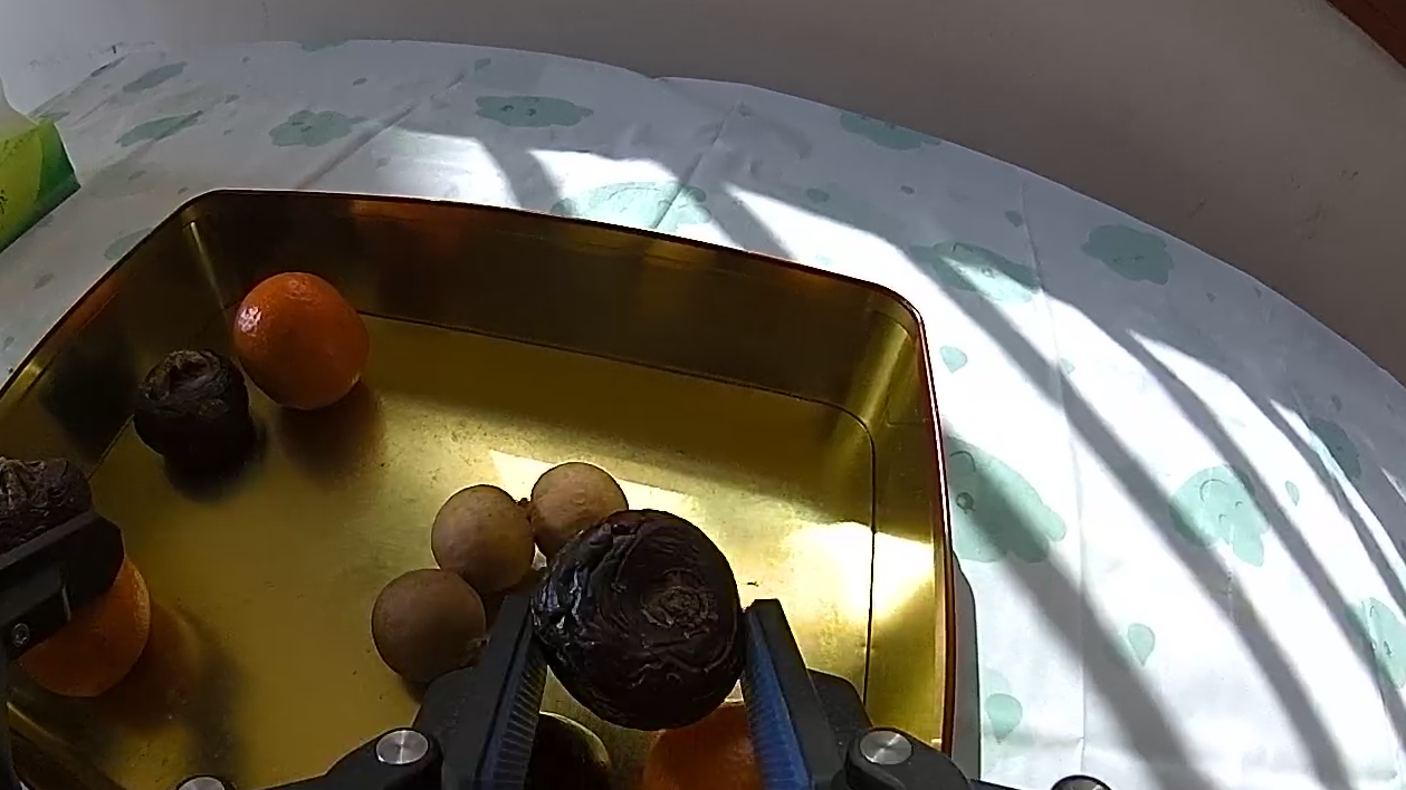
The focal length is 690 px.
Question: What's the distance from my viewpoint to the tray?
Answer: 0.207m

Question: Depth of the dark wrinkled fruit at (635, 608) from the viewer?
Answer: 0.107m

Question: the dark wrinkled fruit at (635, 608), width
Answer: 0.034m

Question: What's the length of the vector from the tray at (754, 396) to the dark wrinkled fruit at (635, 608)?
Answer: 0.113m

